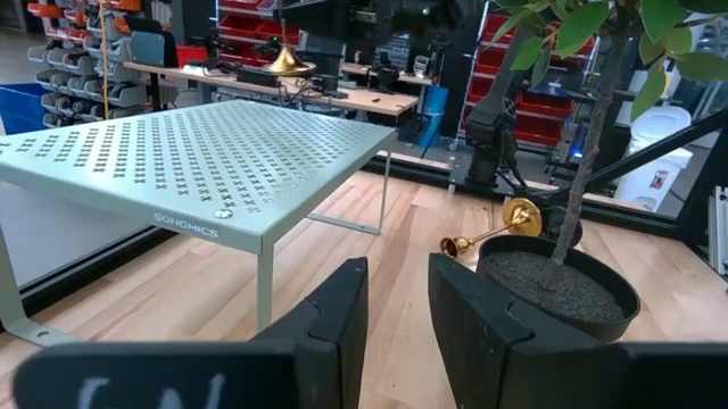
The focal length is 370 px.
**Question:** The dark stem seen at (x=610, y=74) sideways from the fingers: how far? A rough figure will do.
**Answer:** Right: 15 centimeters.

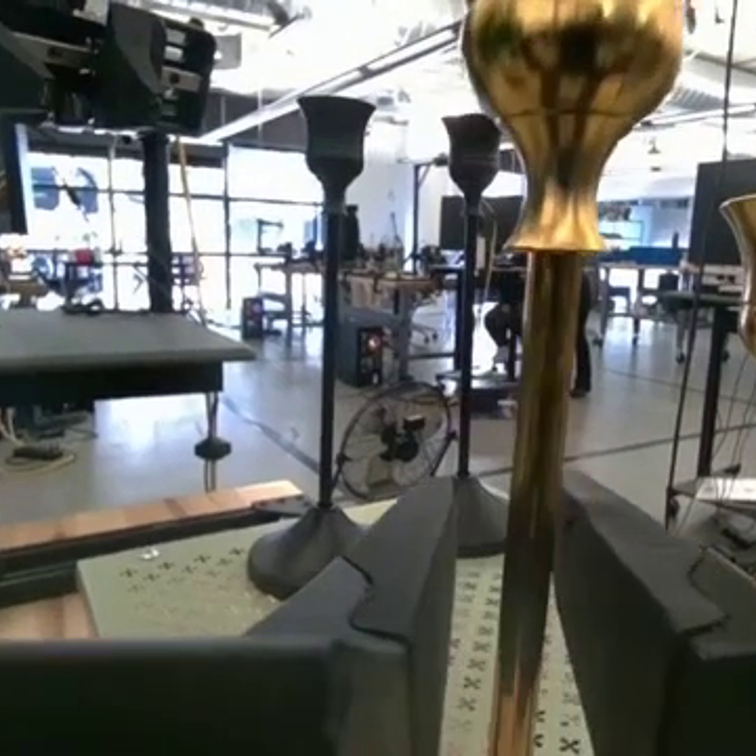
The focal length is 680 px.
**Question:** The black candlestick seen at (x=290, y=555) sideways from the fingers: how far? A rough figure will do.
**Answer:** Left: 8 centimeters.

